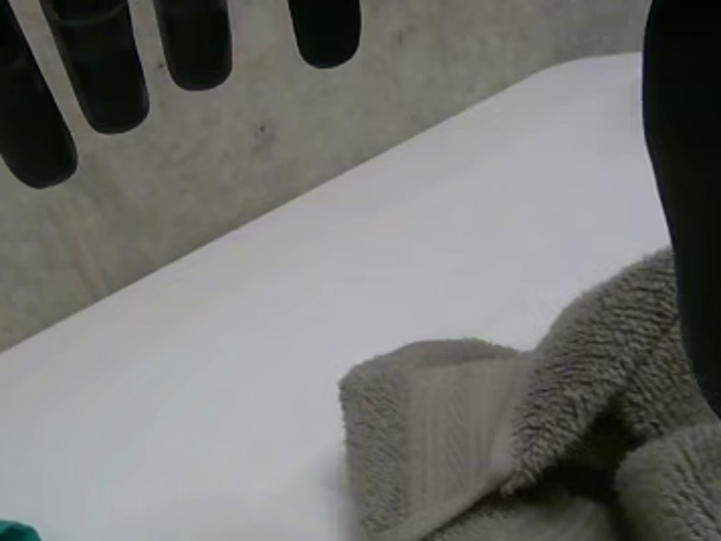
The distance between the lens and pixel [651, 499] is eight inches.
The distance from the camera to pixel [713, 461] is eight inches.
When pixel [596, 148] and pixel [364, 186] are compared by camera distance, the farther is pixel [364, 186].
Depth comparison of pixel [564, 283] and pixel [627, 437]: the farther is pixel [564, 283].
